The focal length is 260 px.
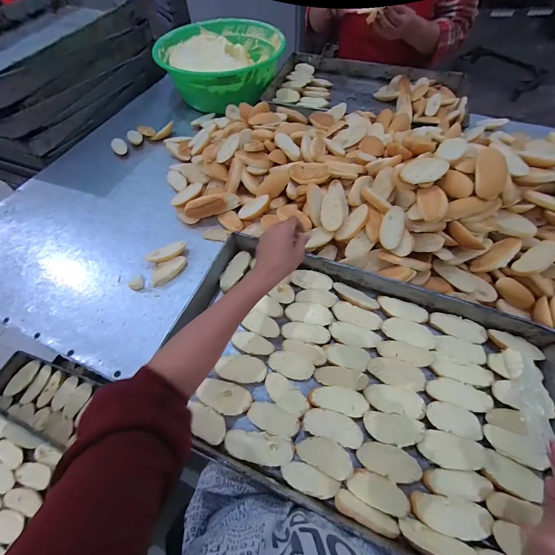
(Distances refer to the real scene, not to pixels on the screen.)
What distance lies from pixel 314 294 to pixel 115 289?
424 millimetres

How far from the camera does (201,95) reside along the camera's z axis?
84.9 centimetres

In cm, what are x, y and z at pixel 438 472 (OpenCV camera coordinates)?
(23.3, 28.3, 38.2)

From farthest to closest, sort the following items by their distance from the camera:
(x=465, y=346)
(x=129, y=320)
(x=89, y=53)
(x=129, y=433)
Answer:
(x=89, y=53)
(x=129, y=320)
(x=465, y=346)
(x=129, y=433)

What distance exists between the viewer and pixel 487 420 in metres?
0.413

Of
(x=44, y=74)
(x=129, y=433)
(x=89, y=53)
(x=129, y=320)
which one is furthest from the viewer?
(x=89, y=53)

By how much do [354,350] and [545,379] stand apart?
307 millimetres

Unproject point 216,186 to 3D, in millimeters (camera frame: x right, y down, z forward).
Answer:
(-158, -234, 681)

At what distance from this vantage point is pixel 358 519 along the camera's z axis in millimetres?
344

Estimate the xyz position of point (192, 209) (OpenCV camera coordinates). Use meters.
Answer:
(-0.199, -0.160, 0.621)

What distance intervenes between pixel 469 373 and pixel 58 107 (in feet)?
3.955

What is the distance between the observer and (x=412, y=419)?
410 millimetres

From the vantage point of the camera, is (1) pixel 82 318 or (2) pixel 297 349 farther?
(1) pixel 82 318

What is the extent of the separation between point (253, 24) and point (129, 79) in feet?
1.609

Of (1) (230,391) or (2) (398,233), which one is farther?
(2) (398,233)

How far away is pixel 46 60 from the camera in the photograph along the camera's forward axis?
70.2 centimetres

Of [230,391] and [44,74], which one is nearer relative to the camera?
[230,391]

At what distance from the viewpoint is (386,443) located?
1.308ft

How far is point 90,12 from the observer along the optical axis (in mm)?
899

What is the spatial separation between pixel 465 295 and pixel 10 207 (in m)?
1.100

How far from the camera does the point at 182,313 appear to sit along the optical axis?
468 mm

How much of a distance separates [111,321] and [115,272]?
0.400 feet

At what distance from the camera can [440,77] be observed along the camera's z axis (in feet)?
2.986
